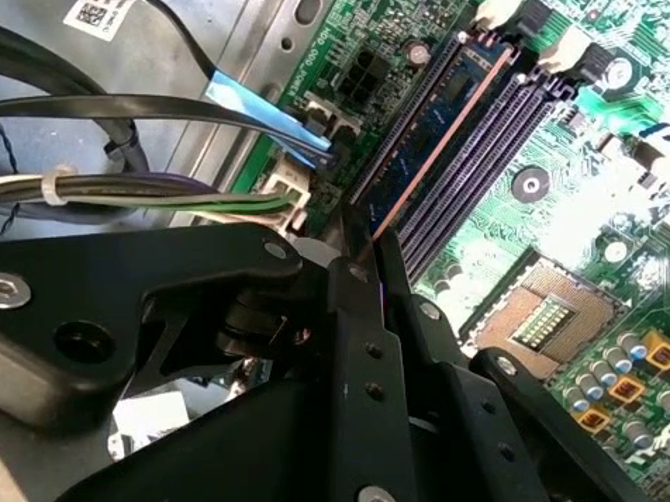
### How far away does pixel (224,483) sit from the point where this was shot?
6.6 cm

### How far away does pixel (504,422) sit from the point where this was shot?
8.8 cm

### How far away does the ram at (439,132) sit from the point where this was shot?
16.1 cm

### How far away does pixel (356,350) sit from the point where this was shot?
9.0 cm

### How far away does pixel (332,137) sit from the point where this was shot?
16.0 cm

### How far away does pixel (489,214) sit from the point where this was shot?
18.0 cm

